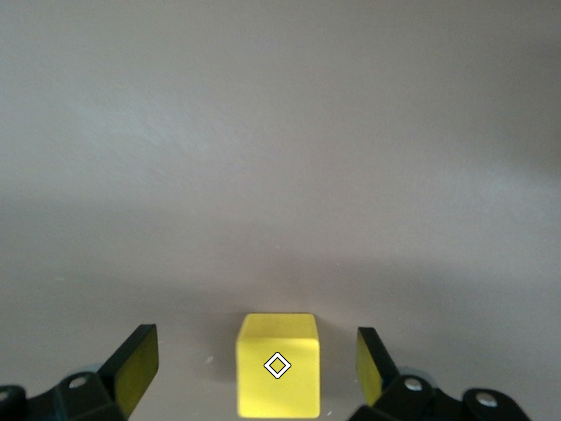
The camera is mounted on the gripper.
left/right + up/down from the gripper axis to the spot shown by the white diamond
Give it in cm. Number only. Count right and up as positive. +0.8, -3.9
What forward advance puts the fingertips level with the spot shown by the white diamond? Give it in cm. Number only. 3.9
